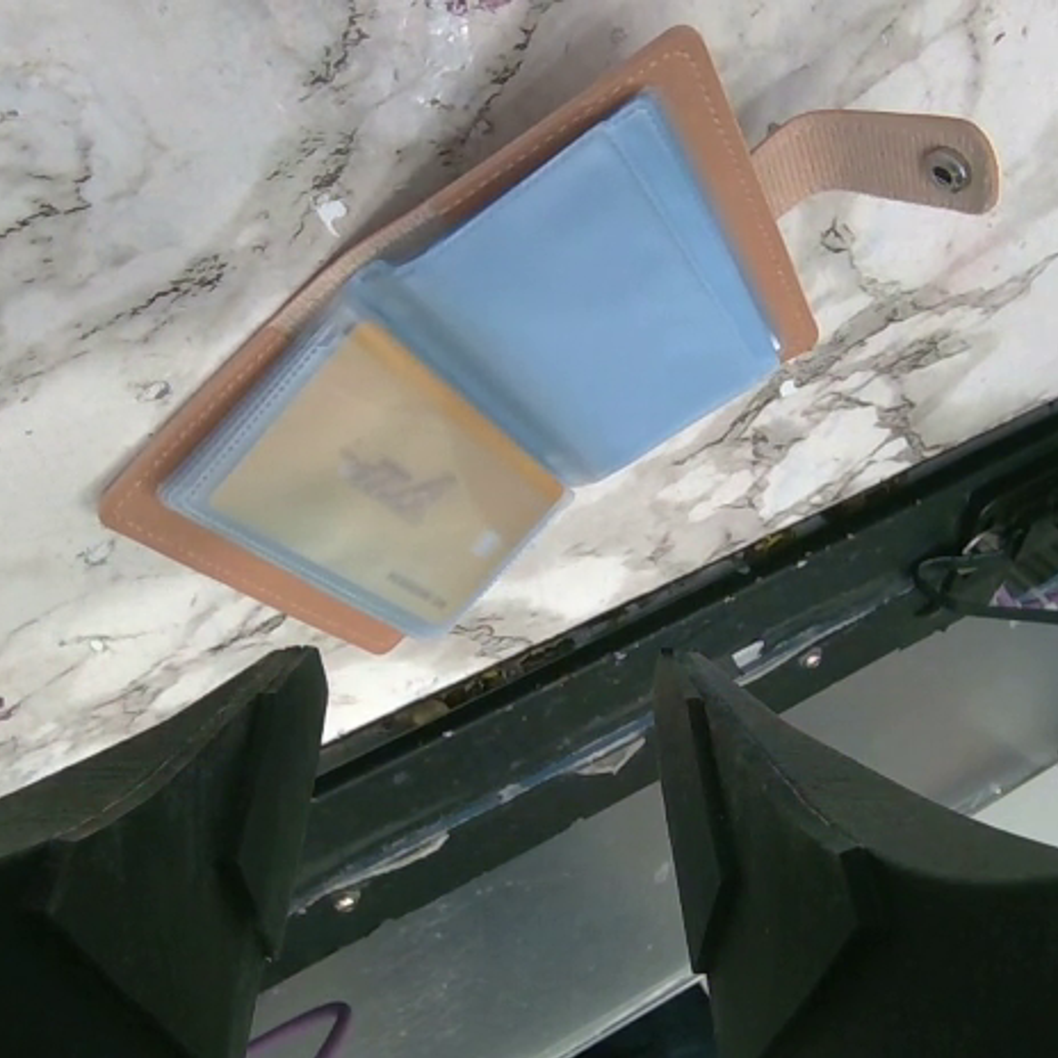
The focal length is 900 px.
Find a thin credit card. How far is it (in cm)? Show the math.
Pixel: (354, 473)
Opposite edges: (297, 571), (453, 392)
Span in the image = √((453 − 297)² + (571 − 392)²) = 237 px
Real span ≈ 5.9 cm
Depth = focal length × real span / span in the image = 900 × 5.9 / 237 = 22.4 cm
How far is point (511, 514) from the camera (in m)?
0.25
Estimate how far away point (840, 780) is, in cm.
9.0
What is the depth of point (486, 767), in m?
0.37
